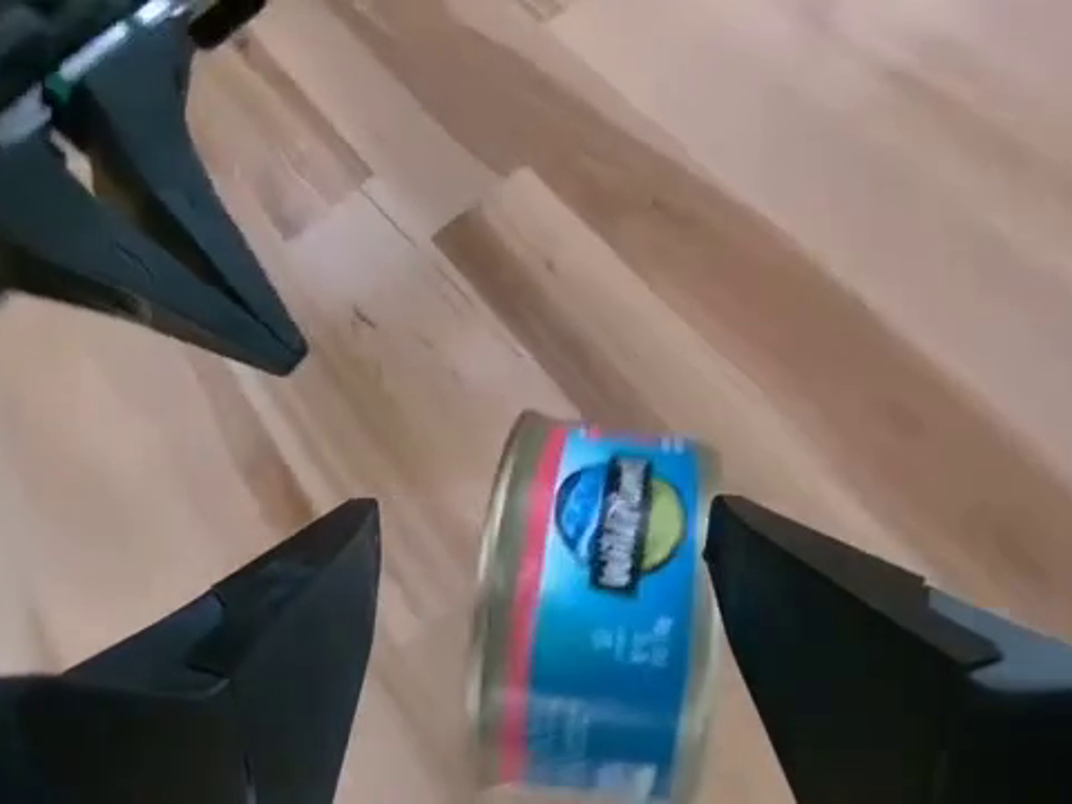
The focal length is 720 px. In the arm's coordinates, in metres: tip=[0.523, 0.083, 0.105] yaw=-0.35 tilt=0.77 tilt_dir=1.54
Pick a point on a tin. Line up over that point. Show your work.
Tin: at (597, 590)
Spot straight below the gripper: (585, 551)
Offset right in the image ≈ 0.002 m
Offset up in the image ≈ -0.008 m
Image right, in the arm's axes = (cos(yaw), sin(yaw)) = (cos(-0.35), sin(-0.35)) = (0.939, -0.343)
Image up, in the arm's axes = (-sin(yaw), cos(yaw)) = (0.343, 0.939)
Move = offset right × image right + offset up × image up = 0.002 × (0.939, -0.343) + (-0.008) × (0.343, 0.939) = (-0.001, -0.008) m
Target = tip + move = (0.523, 0.083) + (-0.001, -0.008) = (0.522, 0.075) m
Distance to move = √((-0.001)² + (-0.008)²) = 0.008 m
Lined up to begin with (within 0.02 m)? 0.008 < 0.02, so yes
